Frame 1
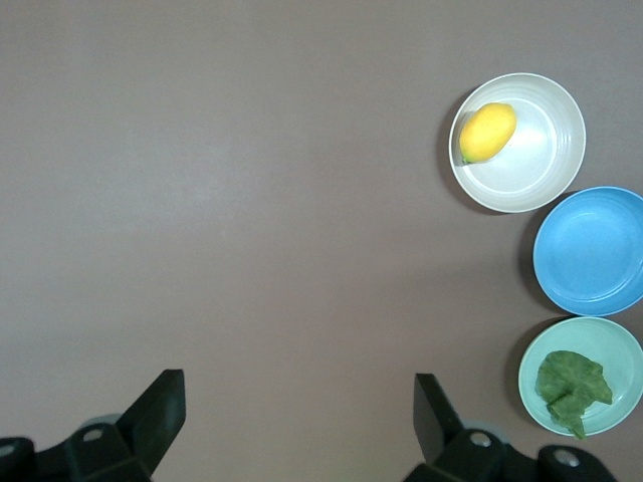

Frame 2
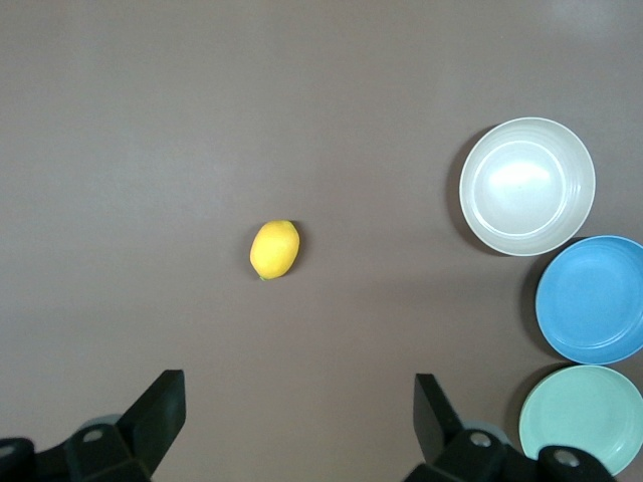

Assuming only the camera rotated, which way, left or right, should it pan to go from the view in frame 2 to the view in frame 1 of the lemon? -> left
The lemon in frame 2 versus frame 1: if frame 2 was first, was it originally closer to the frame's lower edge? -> yes
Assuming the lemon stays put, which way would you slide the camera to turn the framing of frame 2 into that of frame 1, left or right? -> left
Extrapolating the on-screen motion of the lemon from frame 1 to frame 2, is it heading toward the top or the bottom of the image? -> the bottom
